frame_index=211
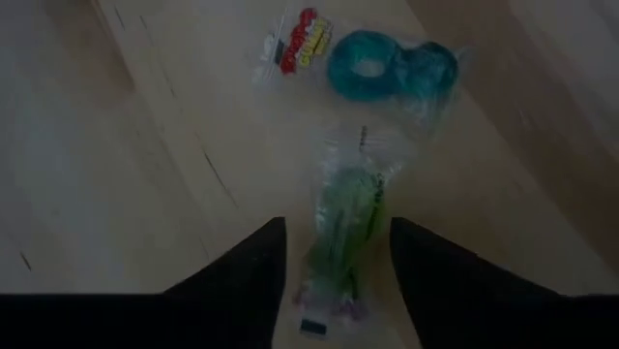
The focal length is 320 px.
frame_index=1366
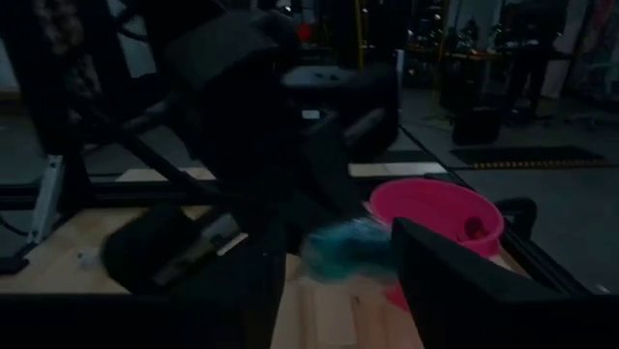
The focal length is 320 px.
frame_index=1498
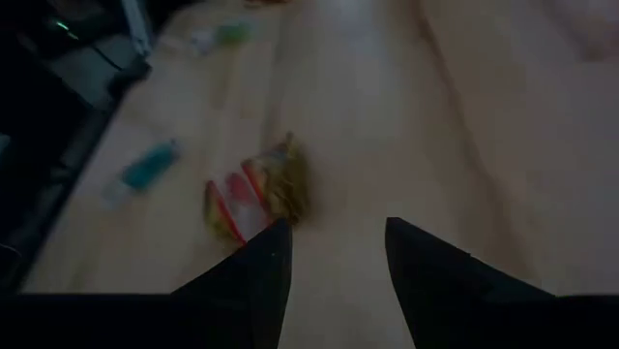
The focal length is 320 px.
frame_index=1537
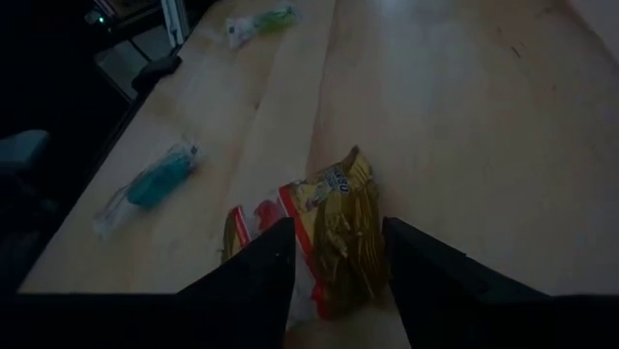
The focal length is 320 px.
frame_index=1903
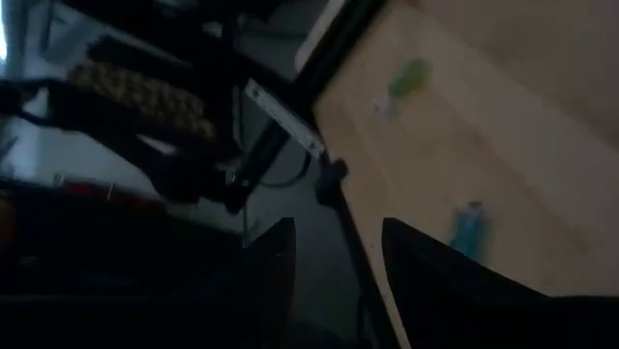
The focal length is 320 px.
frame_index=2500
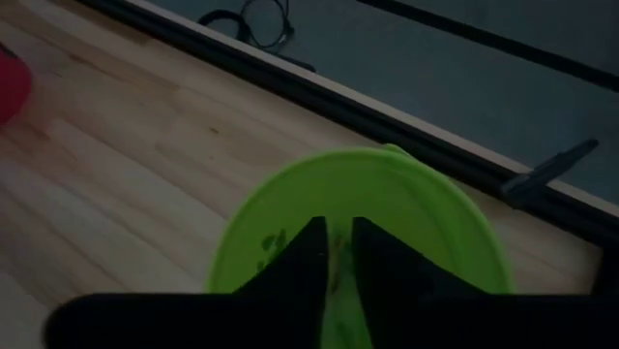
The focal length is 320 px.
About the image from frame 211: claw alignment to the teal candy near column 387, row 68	Right by 1.6 centimeters; up by 5.2 centimeters
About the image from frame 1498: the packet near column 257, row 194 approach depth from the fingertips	8.0 centimeters
